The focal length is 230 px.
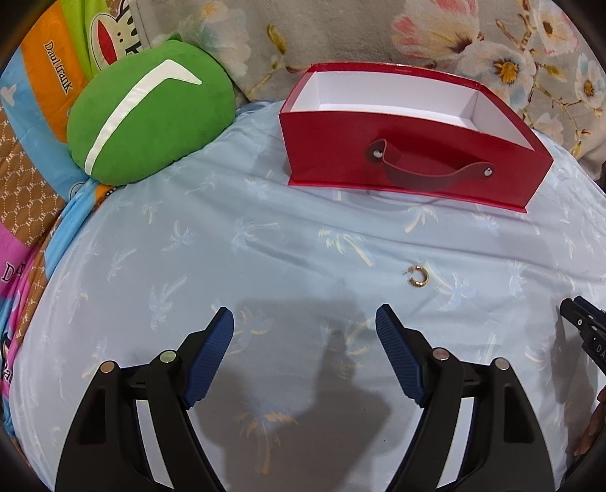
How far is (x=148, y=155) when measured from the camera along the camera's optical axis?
1.045 feet

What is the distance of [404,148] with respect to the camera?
200mm

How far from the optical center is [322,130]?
0.670 ft

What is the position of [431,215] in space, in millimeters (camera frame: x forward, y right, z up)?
(213, 133, 32)

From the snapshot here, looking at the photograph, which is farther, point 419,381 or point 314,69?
point 314,69

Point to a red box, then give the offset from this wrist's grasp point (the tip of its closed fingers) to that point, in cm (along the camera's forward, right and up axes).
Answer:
[409, 155], offset (7.4, 10.7, 12.6)

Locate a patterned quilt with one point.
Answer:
(34, 125)

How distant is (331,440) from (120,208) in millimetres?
403

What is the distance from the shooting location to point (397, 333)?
0.087 metres

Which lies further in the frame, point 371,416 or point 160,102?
point 160,102

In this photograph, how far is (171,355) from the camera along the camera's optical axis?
69mm

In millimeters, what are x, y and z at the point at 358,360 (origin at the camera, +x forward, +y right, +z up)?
(137, 37, -75)

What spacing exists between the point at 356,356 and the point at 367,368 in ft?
0.036

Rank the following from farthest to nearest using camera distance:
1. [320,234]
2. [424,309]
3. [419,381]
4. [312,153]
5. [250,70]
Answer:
[250,70], [312,153], [320,234], [424,309], [419,381]

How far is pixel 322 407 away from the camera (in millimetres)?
119

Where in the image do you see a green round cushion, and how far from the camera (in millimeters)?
[151,113], 293 millimeters

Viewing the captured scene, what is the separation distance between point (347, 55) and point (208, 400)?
54.2 cm

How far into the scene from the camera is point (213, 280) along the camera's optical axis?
0.189 metres

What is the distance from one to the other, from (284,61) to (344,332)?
1.559 feet

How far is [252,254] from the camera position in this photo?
202 mm
